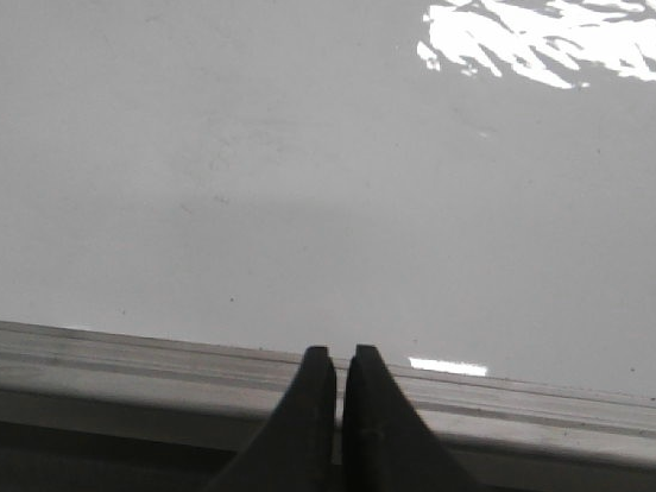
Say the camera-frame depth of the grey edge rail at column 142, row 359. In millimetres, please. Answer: 185 mm
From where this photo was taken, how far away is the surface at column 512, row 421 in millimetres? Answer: 174 mm
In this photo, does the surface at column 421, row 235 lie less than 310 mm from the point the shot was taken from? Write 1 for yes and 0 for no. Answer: 1
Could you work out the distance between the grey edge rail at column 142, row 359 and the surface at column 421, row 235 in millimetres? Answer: 95 mm
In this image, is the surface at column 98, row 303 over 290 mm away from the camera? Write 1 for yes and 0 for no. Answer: 0
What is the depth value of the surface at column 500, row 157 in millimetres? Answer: 183 mm
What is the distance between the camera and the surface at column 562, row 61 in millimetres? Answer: 184 mm
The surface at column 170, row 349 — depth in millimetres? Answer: 186 mm
